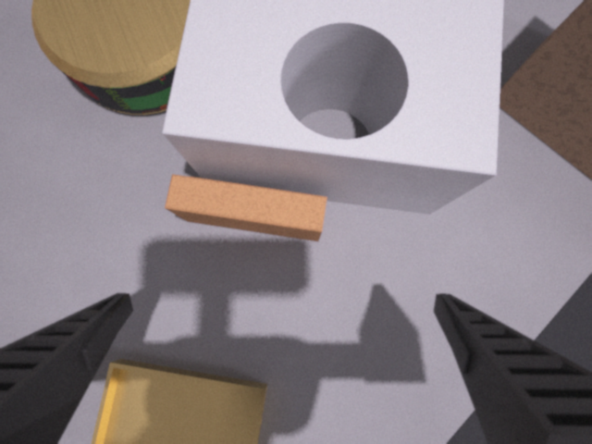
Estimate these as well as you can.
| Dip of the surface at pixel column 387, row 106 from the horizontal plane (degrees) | 90° |
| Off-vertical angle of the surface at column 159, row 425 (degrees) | 90° |
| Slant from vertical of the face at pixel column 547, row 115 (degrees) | 0° |
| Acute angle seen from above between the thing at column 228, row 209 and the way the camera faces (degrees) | 77° |
